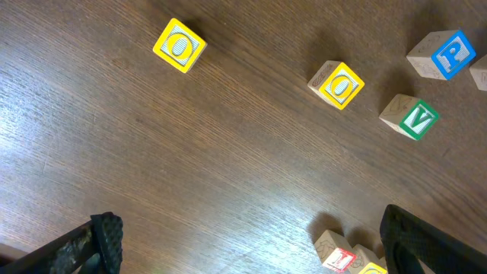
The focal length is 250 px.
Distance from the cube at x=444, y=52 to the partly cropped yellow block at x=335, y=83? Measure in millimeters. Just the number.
97
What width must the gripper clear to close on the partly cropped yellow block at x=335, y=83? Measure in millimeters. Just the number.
39
